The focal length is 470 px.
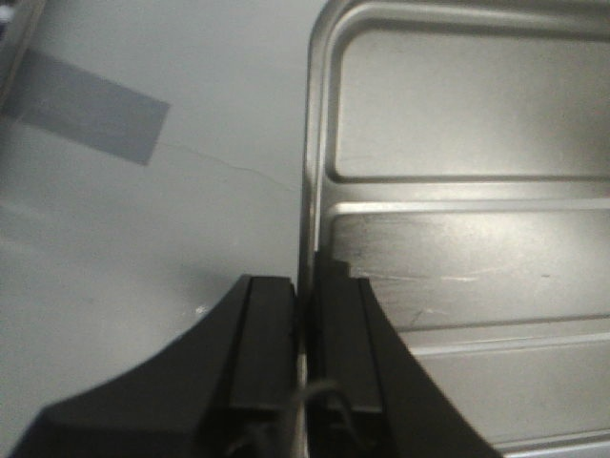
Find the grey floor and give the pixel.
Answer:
(144, 247)

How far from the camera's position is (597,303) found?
155mm

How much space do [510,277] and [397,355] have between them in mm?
74

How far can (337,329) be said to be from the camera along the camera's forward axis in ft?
0.293

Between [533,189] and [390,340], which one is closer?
[390,340]

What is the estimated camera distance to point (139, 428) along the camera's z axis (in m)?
0.054

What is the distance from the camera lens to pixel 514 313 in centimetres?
14.9

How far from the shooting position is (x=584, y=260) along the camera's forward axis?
0.500 ft

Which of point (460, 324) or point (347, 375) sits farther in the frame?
point (460, 324)

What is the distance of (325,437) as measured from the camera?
3.04 inches

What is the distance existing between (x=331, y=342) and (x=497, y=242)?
7.5 centimetres

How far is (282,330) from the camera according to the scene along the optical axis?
9.2 centimetres

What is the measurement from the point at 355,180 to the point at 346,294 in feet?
0.133

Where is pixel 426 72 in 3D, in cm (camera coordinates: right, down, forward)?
(3.7, -3.8, 13.3)

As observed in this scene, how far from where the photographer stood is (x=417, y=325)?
0.144 meters

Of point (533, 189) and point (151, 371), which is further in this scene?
point (533, 189)

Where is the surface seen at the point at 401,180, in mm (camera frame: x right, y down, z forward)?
(30, -7, 134)

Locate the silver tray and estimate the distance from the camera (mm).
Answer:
(467, 278), 140 mm
